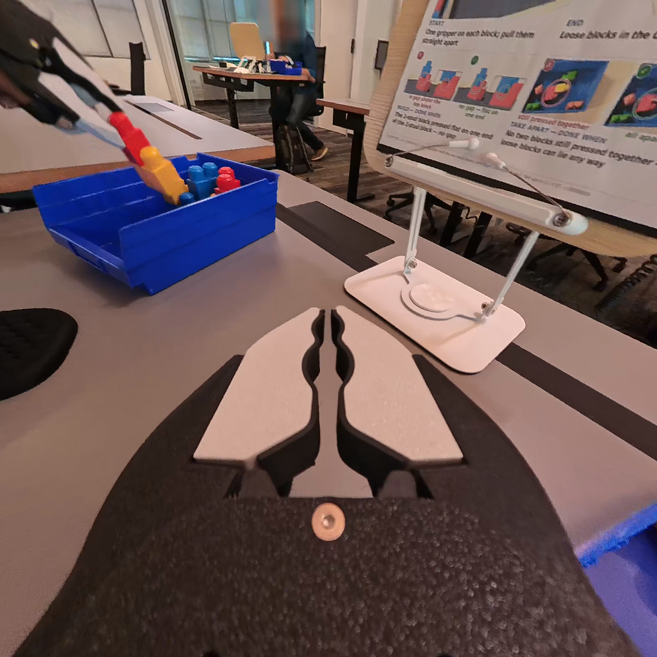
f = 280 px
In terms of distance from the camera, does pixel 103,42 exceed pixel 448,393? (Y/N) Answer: Y
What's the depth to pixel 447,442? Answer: around 6.8 cm
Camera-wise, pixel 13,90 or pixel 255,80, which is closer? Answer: pixel 13,90
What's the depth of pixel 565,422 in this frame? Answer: around 27.9 cm
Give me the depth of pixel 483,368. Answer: around 31.9 cm
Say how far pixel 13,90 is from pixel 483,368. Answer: around 60.1 cm
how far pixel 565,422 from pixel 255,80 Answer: around 358.5 cm
